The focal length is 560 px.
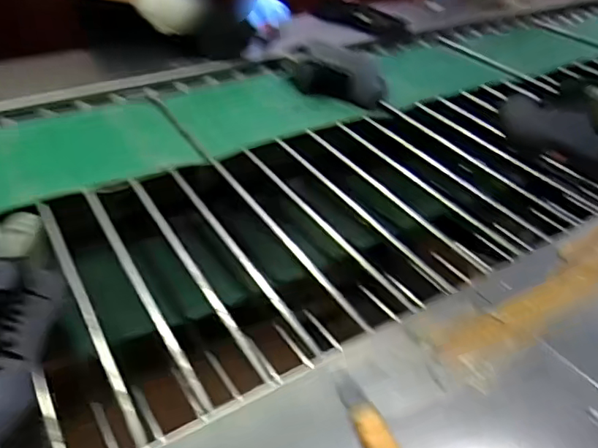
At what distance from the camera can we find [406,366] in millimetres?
591

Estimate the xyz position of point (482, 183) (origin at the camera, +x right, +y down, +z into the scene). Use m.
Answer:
(0.330, -0.073, 0.988)

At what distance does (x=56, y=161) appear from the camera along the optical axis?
971mm

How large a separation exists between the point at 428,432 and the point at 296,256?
0.33m

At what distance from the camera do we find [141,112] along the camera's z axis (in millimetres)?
1084

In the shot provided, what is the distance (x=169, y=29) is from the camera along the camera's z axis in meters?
1.27

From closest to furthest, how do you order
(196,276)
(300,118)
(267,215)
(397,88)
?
(196,276) → (267,215) → (300,118) → (397,88)

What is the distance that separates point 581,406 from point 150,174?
2.394ft

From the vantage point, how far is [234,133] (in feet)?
3.49

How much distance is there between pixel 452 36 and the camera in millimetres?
1613

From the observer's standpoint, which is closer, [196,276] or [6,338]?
[6,338]

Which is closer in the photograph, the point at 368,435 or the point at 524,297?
the point at 368,435

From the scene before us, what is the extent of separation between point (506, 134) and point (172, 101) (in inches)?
27.25

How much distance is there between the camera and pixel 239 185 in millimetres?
934

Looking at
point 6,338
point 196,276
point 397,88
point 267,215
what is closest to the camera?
point 6,338

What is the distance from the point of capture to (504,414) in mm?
554

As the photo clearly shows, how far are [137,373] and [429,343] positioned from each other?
54.0 centimetres

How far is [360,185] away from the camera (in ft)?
3.16

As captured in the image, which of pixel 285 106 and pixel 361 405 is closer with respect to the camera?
pixel 361 405

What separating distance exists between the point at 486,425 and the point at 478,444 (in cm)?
2.3

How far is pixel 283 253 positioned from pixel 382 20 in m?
1.05

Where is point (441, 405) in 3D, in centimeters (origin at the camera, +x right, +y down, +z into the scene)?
(14.2, 18.2, 55.5)

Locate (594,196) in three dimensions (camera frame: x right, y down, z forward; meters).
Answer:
(0.498, -0.046, 0.915)
